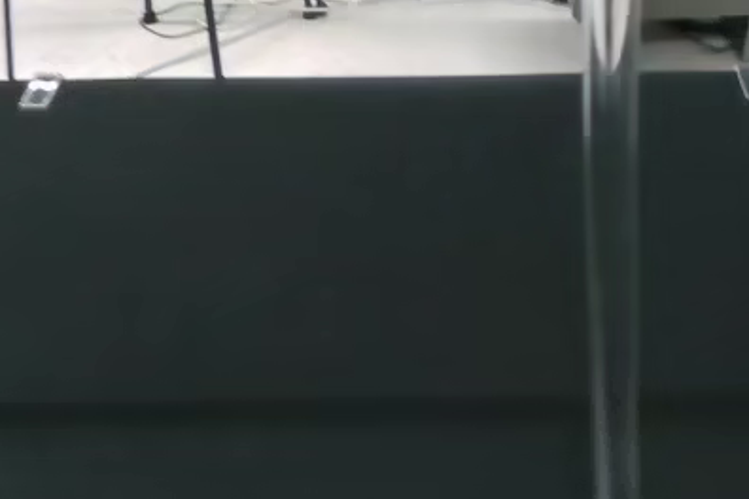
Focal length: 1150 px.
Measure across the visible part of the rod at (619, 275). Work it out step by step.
Physical size ≈ 2.9 cm
Opposite edges: (587, 275), (638, 275)
Apparent size = 638 - 587 = 51 px
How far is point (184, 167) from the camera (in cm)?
74.5
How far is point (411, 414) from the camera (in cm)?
57.9
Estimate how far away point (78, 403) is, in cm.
58.4
